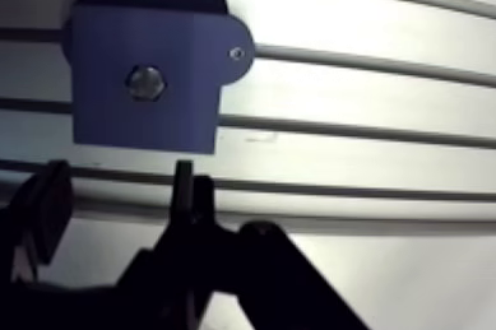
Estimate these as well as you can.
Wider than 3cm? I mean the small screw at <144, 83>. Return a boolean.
False
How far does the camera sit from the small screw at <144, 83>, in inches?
Around 9.2in.
